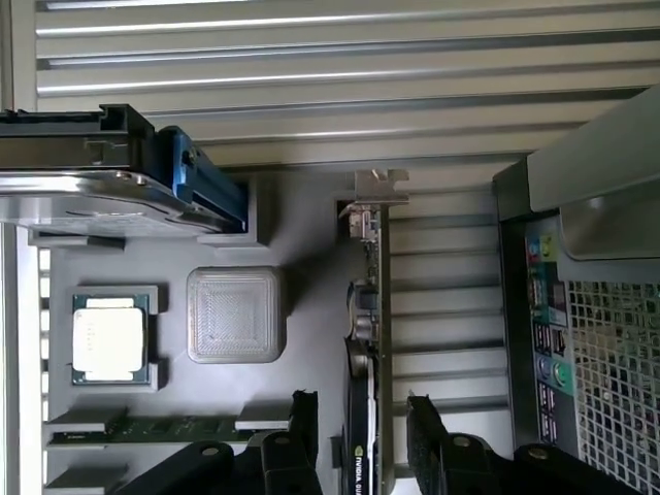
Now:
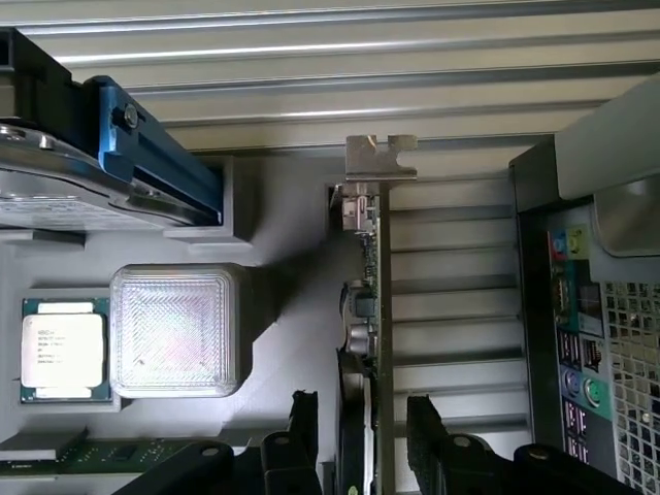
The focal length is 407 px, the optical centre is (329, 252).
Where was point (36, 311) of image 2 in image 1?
[85, 306]
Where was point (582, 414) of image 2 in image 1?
[552, 393]
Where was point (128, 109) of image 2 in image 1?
[191, 150]
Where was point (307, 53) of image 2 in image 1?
[318, 80]
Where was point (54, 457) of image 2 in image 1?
[103, 429]
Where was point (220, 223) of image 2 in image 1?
[244, 230]
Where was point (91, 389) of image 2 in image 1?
[132, 373]
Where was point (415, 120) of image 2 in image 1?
[411, 139]
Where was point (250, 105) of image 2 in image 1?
[267, 126]
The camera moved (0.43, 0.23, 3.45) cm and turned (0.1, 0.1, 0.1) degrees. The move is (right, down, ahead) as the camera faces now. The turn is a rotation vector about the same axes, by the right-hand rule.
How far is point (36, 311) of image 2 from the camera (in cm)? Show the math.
Same point in image 1: (85, 306)
Lens distortion: small
Without the rotation = (85, 306) rotated by (-0.1, -0.1, -0.1) degrees = (84, 307)
Parallax in x = 84 - 36 = 48 px
Pixels from centre = 84 - 329 = -245 px
Depth = (focal length · move right - pixels from centre · move ahead) / parallax = (407 · 0.43 - (-245) · 3.45) / 48 = (175.01 - (-845.25)) / 48 = 1020.26 / 48 = 21.3 cm
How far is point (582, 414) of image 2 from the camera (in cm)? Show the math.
Same point in image 1: (552, 393)
Lens distortion: small
Without the rotation = (552, 393) rotated by (-0.1, -0.1, -0.1) degrees = (551, 393)
Parallax in x = 551 - 582 = -31 px
Pixels from centre = 551 - 329 = 222 px
Depth = (focal length · move right - pixels from centre · move ahead) / parallax = (407 · 0.43 - 222 · 3.45) / (-31) = (175.01 - 765.9) / (-31) = -590.89 / (-31) = 19.1 cm
